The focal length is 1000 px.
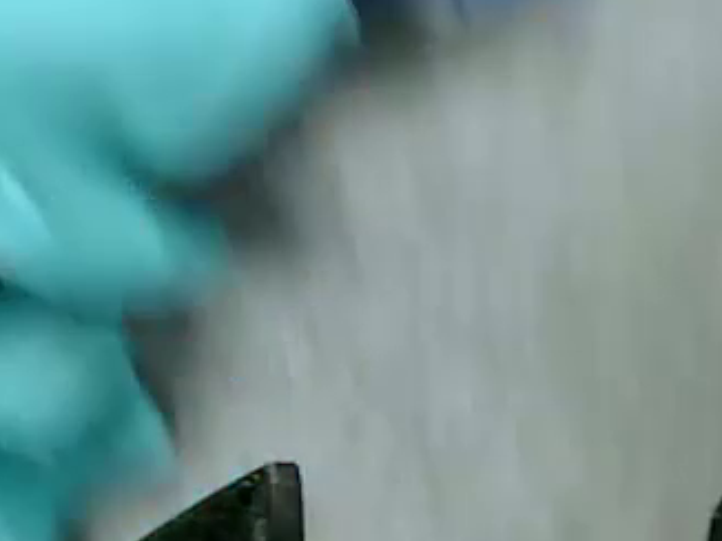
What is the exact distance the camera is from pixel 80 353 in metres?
0.226

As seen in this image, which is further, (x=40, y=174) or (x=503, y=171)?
(x=503, y=171)

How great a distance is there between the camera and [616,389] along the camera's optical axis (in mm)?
295

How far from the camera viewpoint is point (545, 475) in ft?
0.952

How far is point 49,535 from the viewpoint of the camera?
0.229 metres

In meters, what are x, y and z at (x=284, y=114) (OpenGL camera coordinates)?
(-0.022, 0.044, -0.290)

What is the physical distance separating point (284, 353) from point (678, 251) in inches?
4.74

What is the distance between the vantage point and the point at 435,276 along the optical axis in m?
0.291

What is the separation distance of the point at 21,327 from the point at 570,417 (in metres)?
0.157

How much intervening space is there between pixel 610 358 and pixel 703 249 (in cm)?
4.3

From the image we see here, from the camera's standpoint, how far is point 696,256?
30.2 cm

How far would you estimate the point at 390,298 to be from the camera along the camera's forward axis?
28.8 centimetres

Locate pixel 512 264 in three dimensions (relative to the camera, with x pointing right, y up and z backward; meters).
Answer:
(0.044, 0.002, -0.294)

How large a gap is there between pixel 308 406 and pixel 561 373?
0.074 m

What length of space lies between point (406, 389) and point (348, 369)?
0.018 m

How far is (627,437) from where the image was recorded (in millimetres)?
294

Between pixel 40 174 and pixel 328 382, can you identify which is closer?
pixel 40 174

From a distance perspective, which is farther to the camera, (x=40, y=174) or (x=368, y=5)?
(x=368, y=5)

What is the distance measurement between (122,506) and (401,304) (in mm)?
96

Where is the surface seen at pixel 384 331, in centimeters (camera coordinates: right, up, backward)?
(0.7, -1.7, -28.7)

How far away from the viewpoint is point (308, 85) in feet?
0.957
